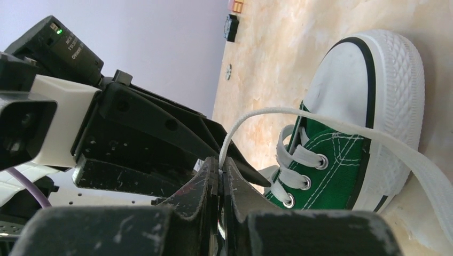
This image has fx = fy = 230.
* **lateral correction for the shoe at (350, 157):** 74 mm to the right
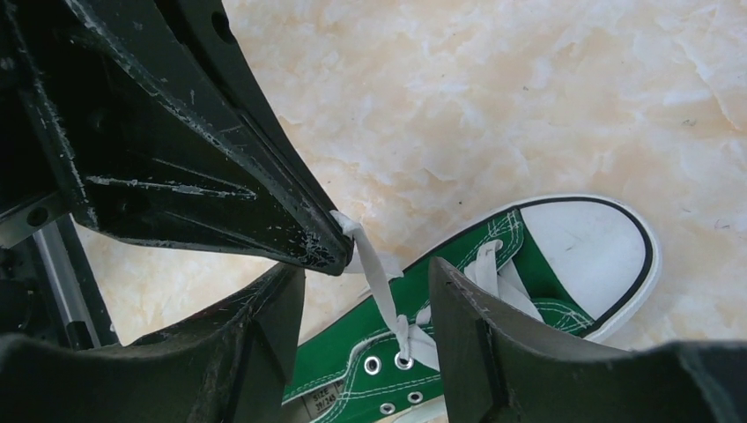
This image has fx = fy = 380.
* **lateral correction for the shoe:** 103 mm to the right
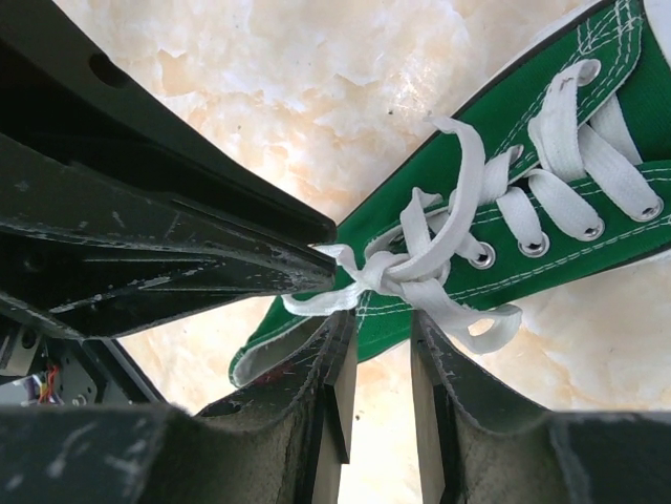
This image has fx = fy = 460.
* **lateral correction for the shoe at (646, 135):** 80 mm to the right
